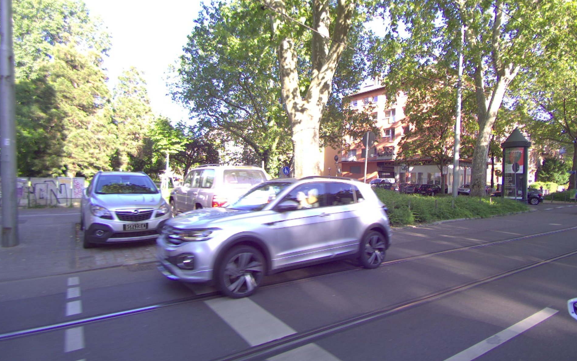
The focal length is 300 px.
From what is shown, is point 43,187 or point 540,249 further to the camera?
point 43,187

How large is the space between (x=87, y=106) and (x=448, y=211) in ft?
116

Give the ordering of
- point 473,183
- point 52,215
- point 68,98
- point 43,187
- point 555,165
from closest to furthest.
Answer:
point 52,215, point 43,187, point 473,183, point 68,98, point 555,165

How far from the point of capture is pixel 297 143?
10859mm

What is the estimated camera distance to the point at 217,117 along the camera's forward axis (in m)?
37.7

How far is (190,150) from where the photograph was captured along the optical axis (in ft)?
143

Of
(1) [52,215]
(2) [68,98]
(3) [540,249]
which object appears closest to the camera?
(3) [540,249]

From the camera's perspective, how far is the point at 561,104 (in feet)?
101

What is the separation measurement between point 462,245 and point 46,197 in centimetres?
1523

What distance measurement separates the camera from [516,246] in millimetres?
7154

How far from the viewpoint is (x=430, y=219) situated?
1236cm

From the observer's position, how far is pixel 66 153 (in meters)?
30.8

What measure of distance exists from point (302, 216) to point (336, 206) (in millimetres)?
710

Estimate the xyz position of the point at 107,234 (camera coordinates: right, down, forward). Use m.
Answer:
(-3.70, 1.06, 6.20)

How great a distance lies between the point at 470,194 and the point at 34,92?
39.3 meters

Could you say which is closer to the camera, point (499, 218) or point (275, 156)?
point (499, 218)

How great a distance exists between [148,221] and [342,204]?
165 inches

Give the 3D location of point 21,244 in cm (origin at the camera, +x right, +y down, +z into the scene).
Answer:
(-575, 131, 651)

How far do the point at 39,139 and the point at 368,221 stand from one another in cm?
3529

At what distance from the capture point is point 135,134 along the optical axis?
145 feet

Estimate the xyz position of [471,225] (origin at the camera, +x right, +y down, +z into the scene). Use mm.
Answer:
(6831, 1599, 11111)

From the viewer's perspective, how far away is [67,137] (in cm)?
3113

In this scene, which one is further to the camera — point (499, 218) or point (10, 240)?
point (499, 218)
